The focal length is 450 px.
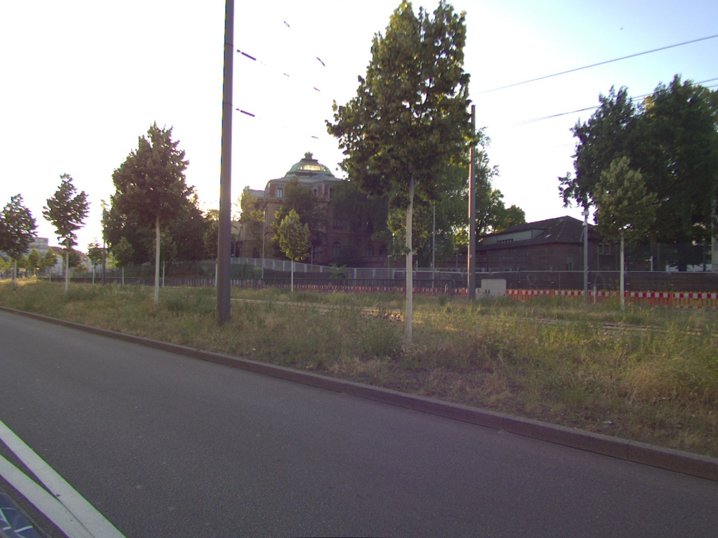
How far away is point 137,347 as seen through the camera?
8962 mm

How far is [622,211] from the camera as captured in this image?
17.4 m

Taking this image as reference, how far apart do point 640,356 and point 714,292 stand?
88.6ft

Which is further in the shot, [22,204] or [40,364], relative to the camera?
[22,204]

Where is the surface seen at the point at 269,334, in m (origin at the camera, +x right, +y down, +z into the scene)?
(-1.97, 1.40, 9.76)

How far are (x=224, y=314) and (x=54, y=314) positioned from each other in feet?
26.4

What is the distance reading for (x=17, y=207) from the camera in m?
27.3

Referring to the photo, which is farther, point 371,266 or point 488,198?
point 488,198

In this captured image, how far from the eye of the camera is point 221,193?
11565mm

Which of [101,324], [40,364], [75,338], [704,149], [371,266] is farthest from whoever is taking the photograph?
[371,266]

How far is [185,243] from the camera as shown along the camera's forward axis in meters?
75.1

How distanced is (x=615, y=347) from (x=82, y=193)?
22.2 metres

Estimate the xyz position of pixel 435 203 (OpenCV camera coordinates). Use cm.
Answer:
(139, -116, 821)

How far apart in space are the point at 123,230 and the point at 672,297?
79.8 m

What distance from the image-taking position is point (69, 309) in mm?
16634

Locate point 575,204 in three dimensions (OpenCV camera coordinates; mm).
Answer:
(20249, -5872, 42622)

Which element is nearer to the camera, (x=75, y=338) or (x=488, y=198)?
(x=75, y=338)

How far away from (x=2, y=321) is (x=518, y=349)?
51.7ft

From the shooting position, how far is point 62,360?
25.1 ft

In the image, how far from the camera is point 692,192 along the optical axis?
32.1 m

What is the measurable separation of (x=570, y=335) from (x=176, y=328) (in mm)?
8440

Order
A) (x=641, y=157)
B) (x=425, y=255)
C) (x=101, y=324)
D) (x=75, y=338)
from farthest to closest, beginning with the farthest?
(x=425, y=255) > (x=641, y=157) > (x=101, y=324) > (x=75, y=338)

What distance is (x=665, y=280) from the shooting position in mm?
29998
